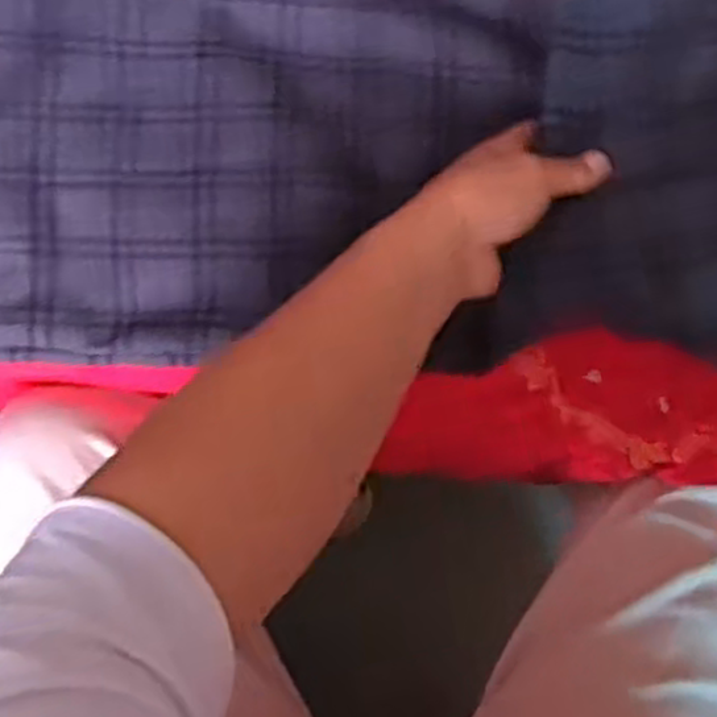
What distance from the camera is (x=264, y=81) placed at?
0.529m

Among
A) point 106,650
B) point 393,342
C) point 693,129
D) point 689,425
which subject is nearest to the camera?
point 106,650

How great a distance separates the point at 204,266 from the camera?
529mm

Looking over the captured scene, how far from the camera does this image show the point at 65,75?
0.527 metres

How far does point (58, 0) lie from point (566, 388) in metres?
0.365

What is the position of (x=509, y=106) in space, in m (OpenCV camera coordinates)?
(0.089, -0.149, 0.526)

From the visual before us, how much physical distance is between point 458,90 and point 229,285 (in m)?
0.174

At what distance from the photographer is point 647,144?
0.464 m

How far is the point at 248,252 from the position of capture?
1.719 ft

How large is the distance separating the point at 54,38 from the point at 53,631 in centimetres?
35.6

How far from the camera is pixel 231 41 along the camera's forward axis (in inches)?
20.88

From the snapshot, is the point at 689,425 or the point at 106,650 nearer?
the point at 106,650

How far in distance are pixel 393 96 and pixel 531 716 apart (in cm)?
36.8

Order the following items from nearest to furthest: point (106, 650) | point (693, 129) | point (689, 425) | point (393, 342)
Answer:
point (106, 650) → point (393, 342) → point (693, 129) → point (689, 425)

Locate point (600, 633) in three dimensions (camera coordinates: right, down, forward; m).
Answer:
(0.143, 0.157, 0.570)

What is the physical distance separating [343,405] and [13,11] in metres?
0.318

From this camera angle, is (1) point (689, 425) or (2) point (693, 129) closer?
(2) point (693, 129)

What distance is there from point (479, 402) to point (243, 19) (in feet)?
0.859

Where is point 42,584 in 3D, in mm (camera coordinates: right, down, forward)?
(-96, 67, 310)

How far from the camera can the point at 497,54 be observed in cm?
52.9

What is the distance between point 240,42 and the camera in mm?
530

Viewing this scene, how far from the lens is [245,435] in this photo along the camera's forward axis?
342 millimetres
